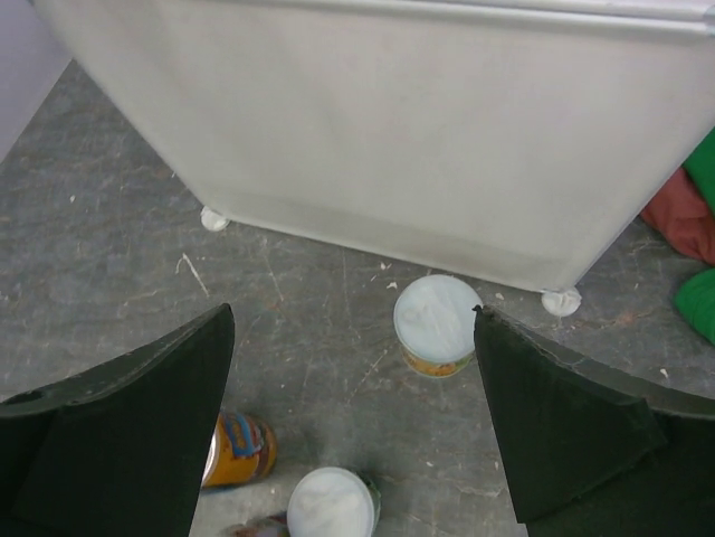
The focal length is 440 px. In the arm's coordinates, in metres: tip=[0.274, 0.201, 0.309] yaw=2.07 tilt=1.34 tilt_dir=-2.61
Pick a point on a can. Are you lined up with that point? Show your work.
Can: at (244, 446)
Going straight down, the gripper lands at: (400, 421)
Offset right in the picture ~ -0.120 m
Offset up in the picture ~ -0.027 m
Picture right, in the arm's axes = (cos(yaw), sin(yaw)) = (cos(2.07), sin(2.07)) = (-0.479, 0.878)
Picture up, in the arm's axes = (-sin(yaw), cos(yaw)) = (-0.878, -0.479)
Move = offset right * picture right + offset up * picture up = -0.120 * (-0.479, 0.878) + (-0.027) * (-0.878, -0.479) = (0.081, -0.092) m
Target = tip + move = (0.274, 0.201) + (0.081, -0.092) = (0.355, 0.109) m
Distance to move = sqrt(0.081**2 + (-0.092)**2) = 0.123 m
Lined up (within 0.02 m)? 0.123 >= 0.02, so no
